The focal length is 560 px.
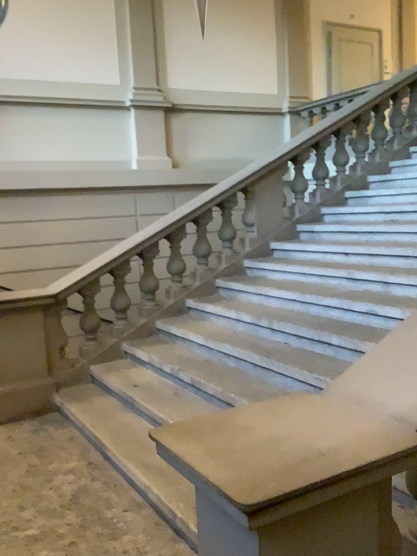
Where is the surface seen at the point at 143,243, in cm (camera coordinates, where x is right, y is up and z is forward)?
(-57, 30, 487)

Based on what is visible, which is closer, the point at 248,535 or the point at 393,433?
the point at 248,535

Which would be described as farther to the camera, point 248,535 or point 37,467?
point 37,467

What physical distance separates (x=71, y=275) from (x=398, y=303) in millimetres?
2572

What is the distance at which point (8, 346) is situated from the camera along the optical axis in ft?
14.3

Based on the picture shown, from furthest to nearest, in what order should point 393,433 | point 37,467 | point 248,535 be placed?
1. point 37,467
2. point 393,433
3. point 248,535

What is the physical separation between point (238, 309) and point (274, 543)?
10.5 feet

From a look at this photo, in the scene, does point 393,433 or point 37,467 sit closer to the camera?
point 393,433

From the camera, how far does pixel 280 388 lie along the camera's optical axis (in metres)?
3.50

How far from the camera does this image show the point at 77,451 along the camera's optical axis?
3721 millimetres

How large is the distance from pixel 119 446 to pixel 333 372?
1384 mm

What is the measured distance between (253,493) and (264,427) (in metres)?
0.32

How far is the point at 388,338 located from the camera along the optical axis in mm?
1947

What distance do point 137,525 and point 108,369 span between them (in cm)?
199

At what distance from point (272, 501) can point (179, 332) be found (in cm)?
347

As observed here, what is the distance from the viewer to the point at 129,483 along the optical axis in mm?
3193

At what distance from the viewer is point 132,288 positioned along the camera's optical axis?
4948 mm

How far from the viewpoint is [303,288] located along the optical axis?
14.5 ft

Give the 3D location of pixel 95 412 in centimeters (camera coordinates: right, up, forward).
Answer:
(-82, -97, 405)

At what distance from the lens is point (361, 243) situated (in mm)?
4765

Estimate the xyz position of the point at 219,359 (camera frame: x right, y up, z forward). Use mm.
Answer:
(79, -587, 4069)

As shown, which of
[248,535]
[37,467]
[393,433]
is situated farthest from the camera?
[37,467]

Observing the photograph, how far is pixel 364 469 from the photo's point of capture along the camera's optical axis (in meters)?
1.40
